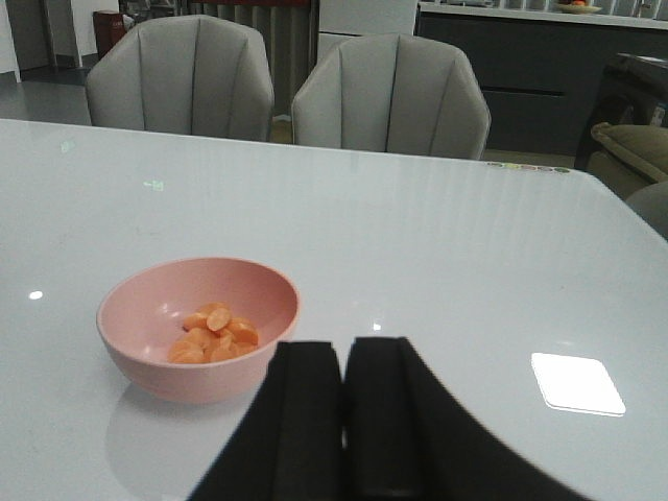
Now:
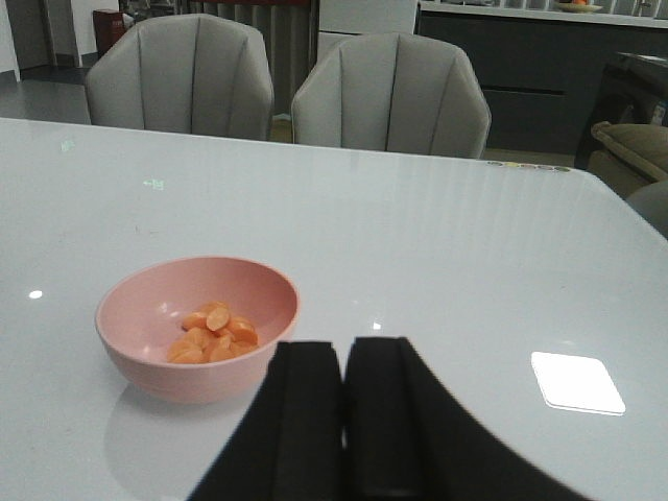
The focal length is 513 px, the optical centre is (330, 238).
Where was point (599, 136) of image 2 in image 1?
[599, 137]
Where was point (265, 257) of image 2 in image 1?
[266, 258]
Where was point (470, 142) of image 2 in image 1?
[470, 143]
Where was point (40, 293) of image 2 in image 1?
[40, 294]
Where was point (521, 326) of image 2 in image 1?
[521, 326]
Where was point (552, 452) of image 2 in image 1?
[552, 452]
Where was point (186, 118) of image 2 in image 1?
[186, 119]
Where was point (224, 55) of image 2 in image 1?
[225, 56]
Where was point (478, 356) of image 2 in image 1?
[478, 356]
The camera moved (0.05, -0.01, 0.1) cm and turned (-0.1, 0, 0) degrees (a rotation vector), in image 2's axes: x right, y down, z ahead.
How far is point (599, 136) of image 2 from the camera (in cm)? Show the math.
In image 1: (599, 137)
Lens distortion: small
Without the rotation = (599, 137) rotated by (0.1, 0, 0) degrees = (599, 136)
Shift in x = 599 − 599 = 0 px, too small to triangulate
Depth ≈ 158.3 cm
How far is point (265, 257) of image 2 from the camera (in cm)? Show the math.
In image 1: (266, 258)
Lens distortion: small
Without the rotation = (266, 258) rotated by (0.1, 0, 0) degrees = (266, 257)
Shift in x = 266 − 265 = 1 px, too small to triangulate
Depth ≈ 54.7 cm
